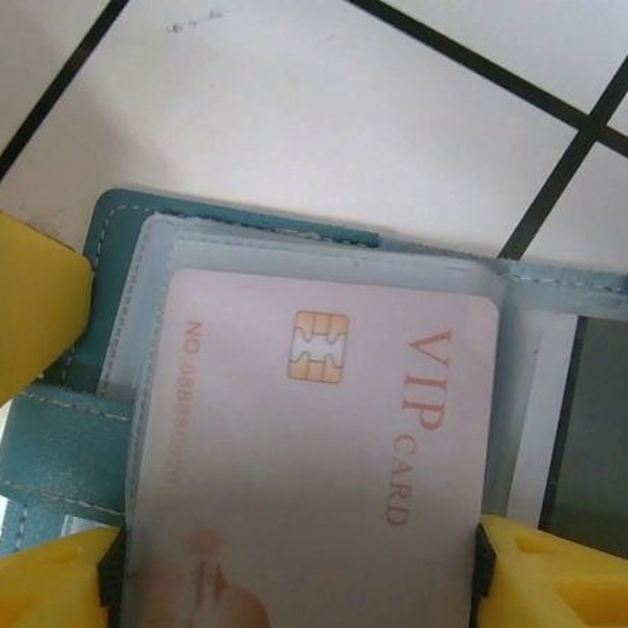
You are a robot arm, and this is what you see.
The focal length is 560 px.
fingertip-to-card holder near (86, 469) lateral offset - 0.036 metres left.
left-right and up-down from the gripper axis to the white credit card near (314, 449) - 0.004 metres right and 0.018 metres up.
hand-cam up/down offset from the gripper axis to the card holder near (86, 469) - 0.008 metres up.
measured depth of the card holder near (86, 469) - 0.100 metres.
